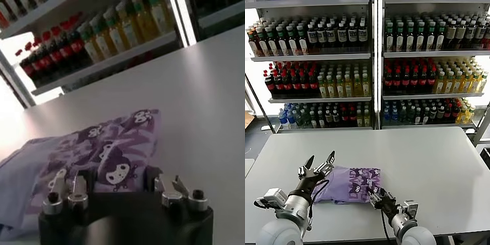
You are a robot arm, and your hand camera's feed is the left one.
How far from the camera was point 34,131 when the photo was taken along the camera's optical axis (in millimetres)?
499

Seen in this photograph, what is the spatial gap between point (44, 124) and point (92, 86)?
0.172 m

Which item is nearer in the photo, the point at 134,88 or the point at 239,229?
the point at 239,229

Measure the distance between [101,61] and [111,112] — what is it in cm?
75.2

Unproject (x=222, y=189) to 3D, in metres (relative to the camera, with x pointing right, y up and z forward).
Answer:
(0.080, -0.054, 0.177)

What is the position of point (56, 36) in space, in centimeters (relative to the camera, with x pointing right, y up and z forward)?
(-34.0, 44.2, 111.3)

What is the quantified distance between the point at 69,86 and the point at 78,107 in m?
1.008

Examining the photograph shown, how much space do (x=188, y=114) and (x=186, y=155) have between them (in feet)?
0.250

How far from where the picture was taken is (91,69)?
1.122 m

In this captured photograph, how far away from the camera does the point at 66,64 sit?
3.893 feet

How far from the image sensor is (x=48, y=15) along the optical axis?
1.352m

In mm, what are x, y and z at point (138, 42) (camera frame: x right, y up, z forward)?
(75, 376, 1027)

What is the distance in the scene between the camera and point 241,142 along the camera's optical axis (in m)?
0.207

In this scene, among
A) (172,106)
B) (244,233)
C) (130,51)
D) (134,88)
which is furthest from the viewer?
(130,51)

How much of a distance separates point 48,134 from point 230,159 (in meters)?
0.349

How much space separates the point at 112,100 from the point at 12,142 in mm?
263

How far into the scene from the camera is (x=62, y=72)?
121.3cm

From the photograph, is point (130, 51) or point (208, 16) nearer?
point (208, 16)

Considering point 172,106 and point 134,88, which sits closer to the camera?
point 172,106

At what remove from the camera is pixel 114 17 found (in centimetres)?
100.8

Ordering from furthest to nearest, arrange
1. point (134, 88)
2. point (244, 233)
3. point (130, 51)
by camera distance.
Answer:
point (130, 51), point (134, 88), point (244, 233)

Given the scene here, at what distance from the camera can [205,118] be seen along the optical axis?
0.855 feet

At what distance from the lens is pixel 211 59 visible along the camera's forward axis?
0.394 metres
